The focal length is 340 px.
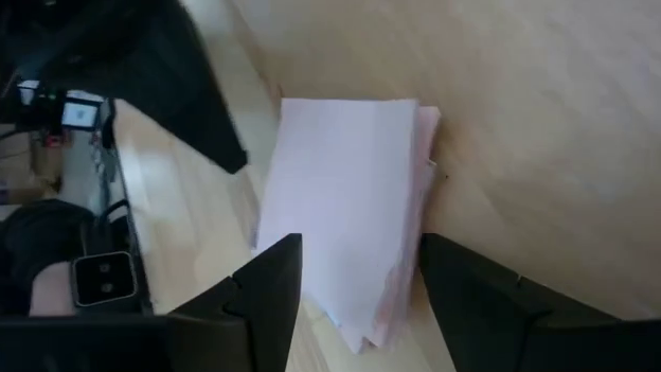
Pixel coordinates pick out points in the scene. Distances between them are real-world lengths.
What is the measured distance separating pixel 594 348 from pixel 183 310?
64 millimetres

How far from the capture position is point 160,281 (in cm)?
25.0

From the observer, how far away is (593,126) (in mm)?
78

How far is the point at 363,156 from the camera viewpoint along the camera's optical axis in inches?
4.56

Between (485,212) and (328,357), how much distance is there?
0.09 metres

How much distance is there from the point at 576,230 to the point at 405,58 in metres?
0.07

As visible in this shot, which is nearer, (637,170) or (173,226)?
(637,170)

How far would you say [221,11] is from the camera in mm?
188

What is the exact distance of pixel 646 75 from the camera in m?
0.07

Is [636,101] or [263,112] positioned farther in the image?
[263,112]

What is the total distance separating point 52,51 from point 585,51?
0.16 m

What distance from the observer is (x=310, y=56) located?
140 mm

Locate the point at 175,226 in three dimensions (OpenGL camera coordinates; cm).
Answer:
(-10.6, -2.7, -23.2)

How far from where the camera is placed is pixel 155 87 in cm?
13.7

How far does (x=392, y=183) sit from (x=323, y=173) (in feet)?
0.10

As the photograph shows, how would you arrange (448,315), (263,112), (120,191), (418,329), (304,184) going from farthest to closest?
1. (120,191)
2. (263,112)
3. (304,184)
4. (418,329)
5. (448,315)

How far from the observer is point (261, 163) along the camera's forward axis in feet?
0.54

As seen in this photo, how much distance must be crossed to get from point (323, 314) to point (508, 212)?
81mm

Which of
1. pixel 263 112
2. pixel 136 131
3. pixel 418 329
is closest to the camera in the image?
pixel 418 329

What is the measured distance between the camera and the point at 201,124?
147 millimetres

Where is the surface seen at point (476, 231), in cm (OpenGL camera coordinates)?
(4.1, -1.3, -9.6)

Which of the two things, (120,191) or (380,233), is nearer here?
(380,233)

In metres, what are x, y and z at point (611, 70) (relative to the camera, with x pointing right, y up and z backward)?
(0.062, 0.025, -0.075)
